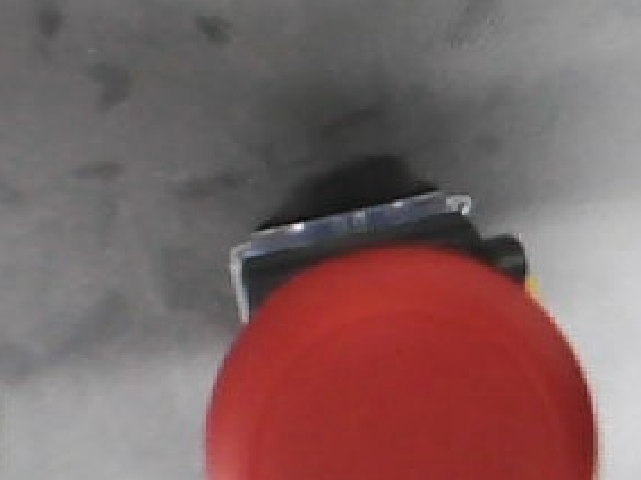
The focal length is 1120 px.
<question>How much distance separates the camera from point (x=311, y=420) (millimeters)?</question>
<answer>113mm</answer>
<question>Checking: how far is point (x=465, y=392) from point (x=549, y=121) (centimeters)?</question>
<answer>8.5cm</answer>
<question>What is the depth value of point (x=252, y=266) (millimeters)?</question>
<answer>167mm</answer>
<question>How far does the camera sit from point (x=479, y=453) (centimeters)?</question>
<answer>11.2cm</answer>
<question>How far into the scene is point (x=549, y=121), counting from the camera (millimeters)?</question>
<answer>186mm</answer>
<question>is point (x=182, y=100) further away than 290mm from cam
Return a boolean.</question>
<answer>false</answer>
